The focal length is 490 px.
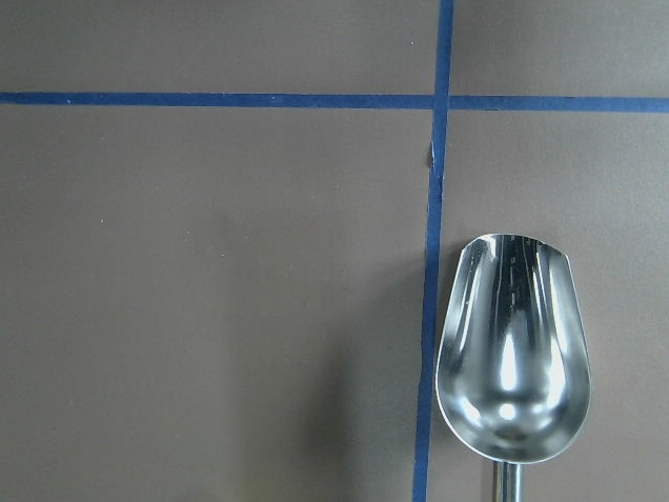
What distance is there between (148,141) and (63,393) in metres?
0.214

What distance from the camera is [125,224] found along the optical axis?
15.00 inches

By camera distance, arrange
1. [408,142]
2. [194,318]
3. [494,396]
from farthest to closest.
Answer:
[194,318] → [408,142] → [494,396]

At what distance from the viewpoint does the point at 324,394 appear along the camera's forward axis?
1.208ft

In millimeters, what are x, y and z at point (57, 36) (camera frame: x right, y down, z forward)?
(-217, -168, 380)

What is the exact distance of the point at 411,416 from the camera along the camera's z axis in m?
0.361

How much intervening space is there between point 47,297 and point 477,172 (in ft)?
1.143

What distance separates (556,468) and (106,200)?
39.3 cm

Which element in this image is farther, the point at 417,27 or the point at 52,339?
the point at 52,339

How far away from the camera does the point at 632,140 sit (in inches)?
13.08

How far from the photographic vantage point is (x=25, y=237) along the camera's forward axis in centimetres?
39.2

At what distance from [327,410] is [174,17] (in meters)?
0.320

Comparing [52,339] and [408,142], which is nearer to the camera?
[408,142]

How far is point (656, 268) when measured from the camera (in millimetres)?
335

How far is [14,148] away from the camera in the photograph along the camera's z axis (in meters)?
0.390

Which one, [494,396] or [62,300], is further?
[62,300]

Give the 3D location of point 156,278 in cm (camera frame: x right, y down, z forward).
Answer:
(-13.9, 2.1, 38.0)

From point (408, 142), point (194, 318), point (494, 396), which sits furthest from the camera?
point (194, 318)

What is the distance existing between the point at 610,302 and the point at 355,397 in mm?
195

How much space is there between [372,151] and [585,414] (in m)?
0.226

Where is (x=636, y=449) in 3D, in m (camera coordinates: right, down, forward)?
(0.214, 0.141, 0.343)

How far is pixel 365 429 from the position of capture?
0.366m

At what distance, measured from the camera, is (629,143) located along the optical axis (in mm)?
333
